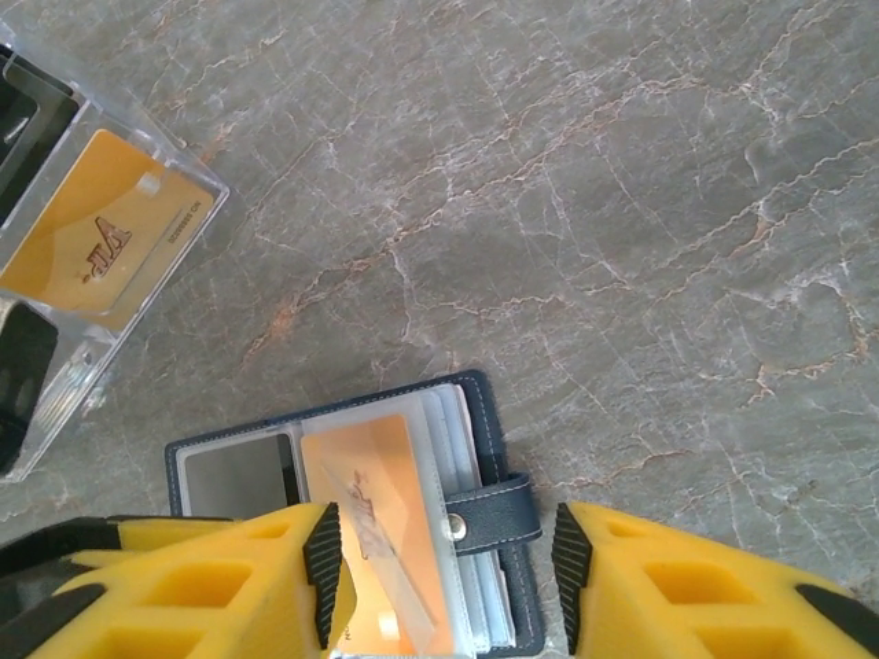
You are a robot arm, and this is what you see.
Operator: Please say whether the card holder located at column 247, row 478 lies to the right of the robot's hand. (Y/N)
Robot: N.
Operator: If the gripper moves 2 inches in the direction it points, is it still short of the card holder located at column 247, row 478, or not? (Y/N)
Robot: Y.
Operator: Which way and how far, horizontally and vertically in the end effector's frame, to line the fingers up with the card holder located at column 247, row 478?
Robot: Left 3.4 inches / down 3.5 inches.
